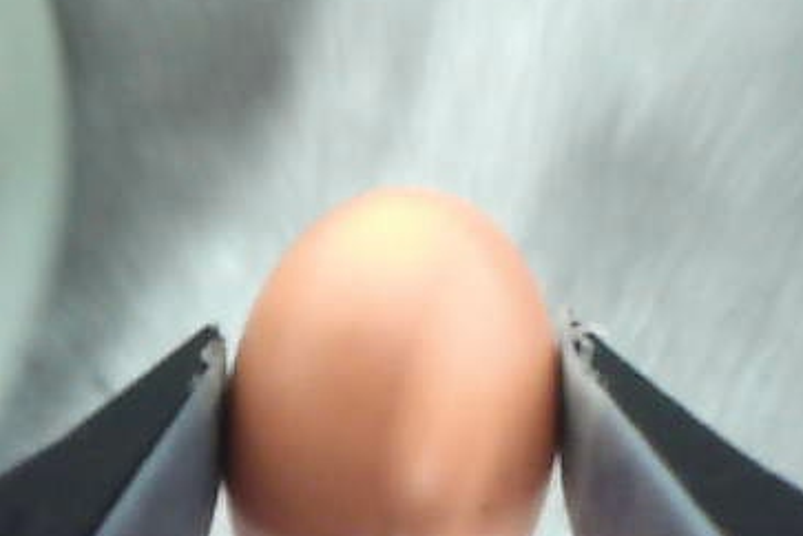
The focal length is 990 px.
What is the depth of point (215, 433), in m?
0.12
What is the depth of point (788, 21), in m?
0.24
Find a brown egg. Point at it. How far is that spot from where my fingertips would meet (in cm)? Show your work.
Where the fingertips would meet: at (412, 398), depth ≈ 12.3 cm
Brown egg: at (394, 388), depth ≈ 10.8 cm
Ahead = object depth - fingertip depth = 10.8 - 12.3 = -1.5 cm
Right of the fingertips ≈ -0.2 cm
Down from the fingertips ≈ -0.5 cm
Distance = sqrt(ahead^2 + right^2 + down^2) = sqrt((-1.5)^2 + (-0.2)^2 + (-0.5)^2) = 1.6 cm
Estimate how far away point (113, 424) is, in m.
0.10
